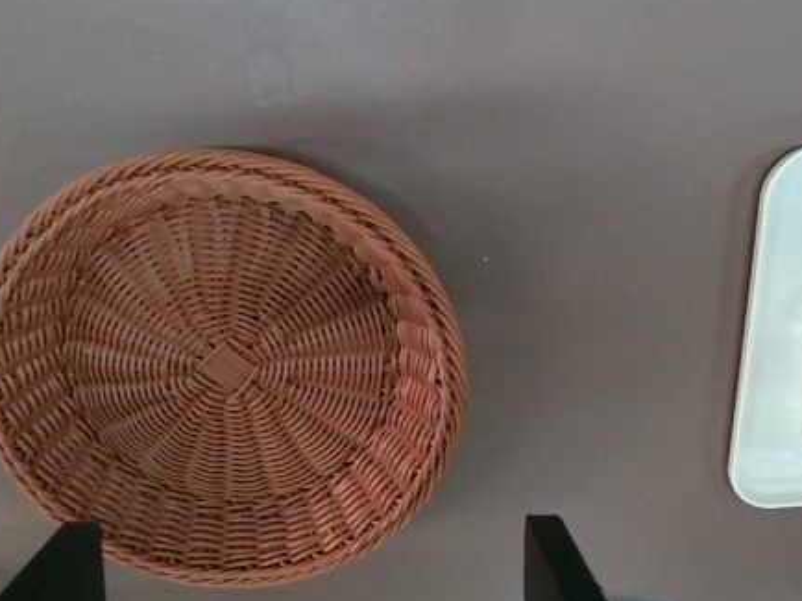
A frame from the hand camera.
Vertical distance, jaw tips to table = 12 inches
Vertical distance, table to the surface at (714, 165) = 0 inches
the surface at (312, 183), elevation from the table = 2 inches
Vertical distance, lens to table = 17 inches
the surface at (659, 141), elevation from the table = 0 inches
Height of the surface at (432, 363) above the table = 2 inches
